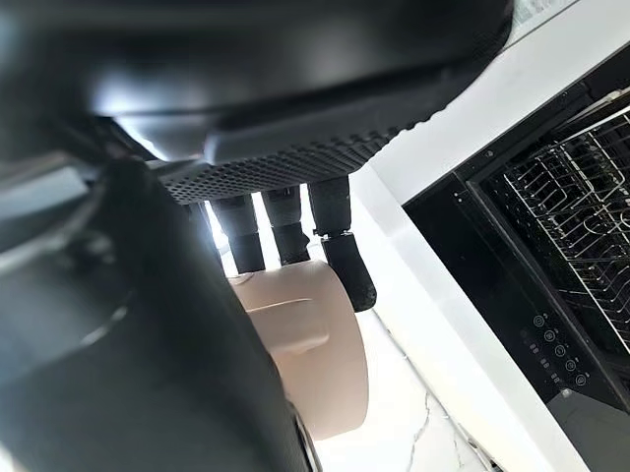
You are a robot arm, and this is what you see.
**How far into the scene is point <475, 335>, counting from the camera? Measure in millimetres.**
339

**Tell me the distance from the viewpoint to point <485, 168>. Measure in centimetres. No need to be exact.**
38

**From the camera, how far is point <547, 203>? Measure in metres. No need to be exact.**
0.38

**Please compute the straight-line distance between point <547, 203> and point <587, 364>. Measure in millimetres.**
208

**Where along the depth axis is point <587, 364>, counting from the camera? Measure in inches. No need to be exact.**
14

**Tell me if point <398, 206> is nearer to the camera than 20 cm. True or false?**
False.

